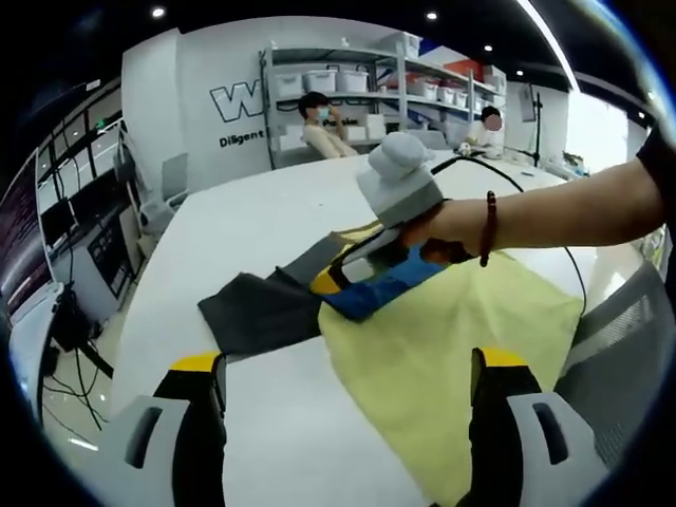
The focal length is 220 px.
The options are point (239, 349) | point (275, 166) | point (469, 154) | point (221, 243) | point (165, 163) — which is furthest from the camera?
point (275, 166)

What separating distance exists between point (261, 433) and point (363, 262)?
19.9cm

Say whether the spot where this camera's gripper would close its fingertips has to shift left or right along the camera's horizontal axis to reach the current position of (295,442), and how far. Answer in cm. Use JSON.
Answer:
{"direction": "left", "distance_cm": 4.0}

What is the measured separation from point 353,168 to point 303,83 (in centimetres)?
166.8

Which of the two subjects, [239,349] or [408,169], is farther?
[239,349]

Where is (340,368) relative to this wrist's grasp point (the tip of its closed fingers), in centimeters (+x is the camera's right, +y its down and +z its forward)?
(0.0, 6.8, 8.6)

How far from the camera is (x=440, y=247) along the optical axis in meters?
0.212

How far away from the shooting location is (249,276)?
32.6cm

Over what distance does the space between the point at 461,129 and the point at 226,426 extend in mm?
3133

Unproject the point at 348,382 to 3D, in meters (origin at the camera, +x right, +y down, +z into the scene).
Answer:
(0.005, 0.128, 0.196)

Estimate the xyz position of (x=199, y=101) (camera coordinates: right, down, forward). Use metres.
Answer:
(-1.594, -1.677, 1.665)

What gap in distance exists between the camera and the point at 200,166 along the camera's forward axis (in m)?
2.039

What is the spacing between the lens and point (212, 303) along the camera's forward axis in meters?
0.283

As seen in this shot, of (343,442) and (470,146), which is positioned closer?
(343,442)

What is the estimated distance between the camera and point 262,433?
14.8cm

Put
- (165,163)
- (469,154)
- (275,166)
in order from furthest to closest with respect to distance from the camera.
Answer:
(275,166)
(165,163)
(469,154)

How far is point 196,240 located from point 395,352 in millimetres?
505

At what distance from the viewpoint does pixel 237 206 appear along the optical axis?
24.77 inches

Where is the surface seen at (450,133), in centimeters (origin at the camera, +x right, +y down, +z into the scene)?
(137.1, -153.1, 233.2)

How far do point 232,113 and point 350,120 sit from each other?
1.517 m

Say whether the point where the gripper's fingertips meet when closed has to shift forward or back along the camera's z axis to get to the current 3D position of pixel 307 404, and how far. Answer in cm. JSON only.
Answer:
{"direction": "forward", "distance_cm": 5.3}

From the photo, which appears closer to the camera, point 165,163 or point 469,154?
point 469,154

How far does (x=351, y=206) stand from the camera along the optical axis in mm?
546

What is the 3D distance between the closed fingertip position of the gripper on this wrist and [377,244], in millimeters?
113

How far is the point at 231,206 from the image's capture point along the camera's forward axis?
24.90 inches

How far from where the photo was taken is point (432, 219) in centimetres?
18.8

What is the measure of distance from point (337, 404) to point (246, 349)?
120mm
